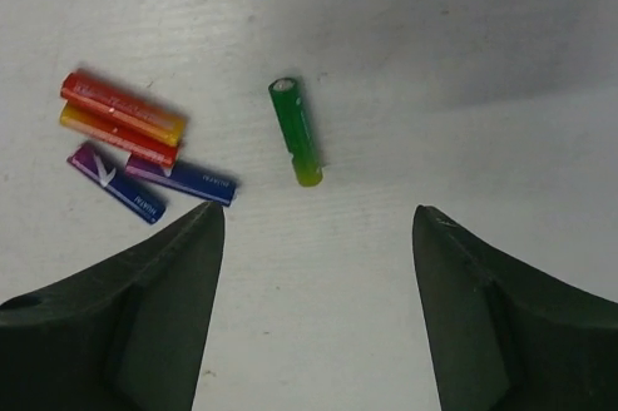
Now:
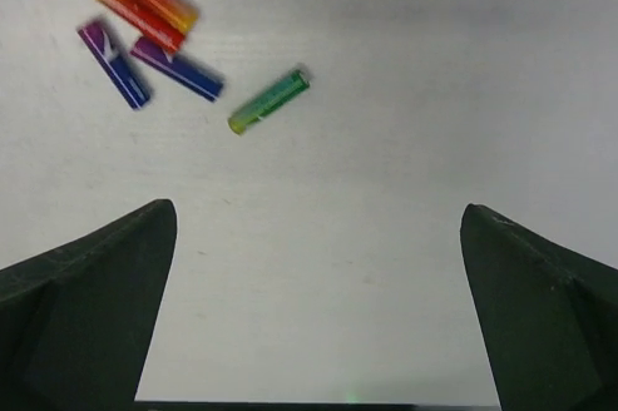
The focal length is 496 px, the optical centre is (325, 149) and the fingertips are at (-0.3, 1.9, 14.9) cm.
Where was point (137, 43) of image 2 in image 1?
[128, 162]
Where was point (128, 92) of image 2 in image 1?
[139, 208]
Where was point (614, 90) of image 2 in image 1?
out of view
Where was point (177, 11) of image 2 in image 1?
[158, 126]
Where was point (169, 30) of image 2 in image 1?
[158, 146]
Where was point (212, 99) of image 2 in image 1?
[226, 204]
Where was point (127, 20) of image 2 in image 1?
[110, 143]
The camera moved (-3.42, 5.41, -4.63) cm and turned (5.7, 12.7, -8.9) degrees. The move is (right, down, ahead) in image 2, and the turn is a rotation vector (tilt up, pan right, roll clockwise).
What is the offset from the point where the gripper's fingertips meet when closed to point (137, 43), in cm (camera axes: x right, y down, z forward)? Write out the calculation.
Same point in image 1: (128, 162)
Lens distortion: small
Corrected for the turn = (128, 162) rotated by (-5.7, -12.7, 8.9) degrees = (-19, 172)
Shift in x = -19 − 137 = -156 px
Pixels from centre = -19 − 325 = -344 px
Depth = (focal length × move right − pixels from centre × move ahead) / shift = (496 × (-3.42) − (-344) × (-4.63)) / (-156) = (-1696.32 − 1592.72) / (-156) = -3289.04 / (-156) = 21.1 cm
Right of the camera = (x − centre x) × depth / focal length = (137 − 325) × 21.1 / 496 = -8.0 cm
Down from the camera = (y − centre y) × depth / focal length = (43 − 149) × 21.1 / 496 = -4.5 cm
From the fingertips = (right, down, depth) − fingertips = (-8.0, -4.5, 21.1) − (-0.3, 1.9, 14.9) = (-7.7, -6.4, 6.2) cm
Between the fingers? no
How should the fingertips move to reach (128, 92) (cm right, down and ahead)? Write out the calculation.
Same point in image 1: (139, 208)
Lens distortion: small
Corrected for the turn = (139, 208) rotated by (-5.7, -12.7, 8.9) degrees = (-17, 226)
Shift in x = -17 − 128 = -145 px
Pixels from centre = -17 − 325 = -342 px
Depth = (focal length × move right − pixels from centre × move ahead) / shift = (496 × (-3.42) − (-342) × (-4.63)) / (-145) = (-1696.32 − 1583.46) / (-145) = -3279.78 / (-145) = 22.6 cm
Right of the camera ≈ -9.1 cm
Down from the camera ≈ -2.7 cm
From the fingertips = (right, down, depth) − fingertips = (-9.1, -2.7, 22.6) − (-0.3, 1.9, 14.9) = (-8.8, -4.6, 7.7) cm
Between the fingers? no
